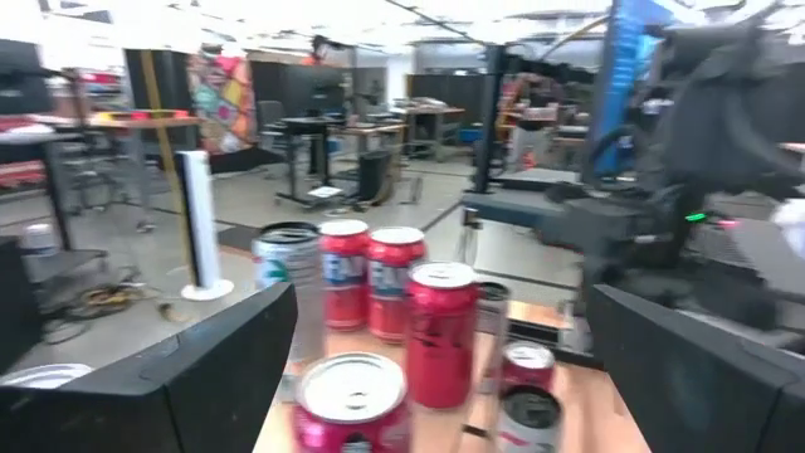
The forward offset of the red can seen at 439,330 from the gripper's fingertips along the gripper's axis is 0.19 meters.
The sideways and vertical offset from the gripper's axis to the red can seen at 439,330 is 0.02 meters to the right and 0.14 meters down.
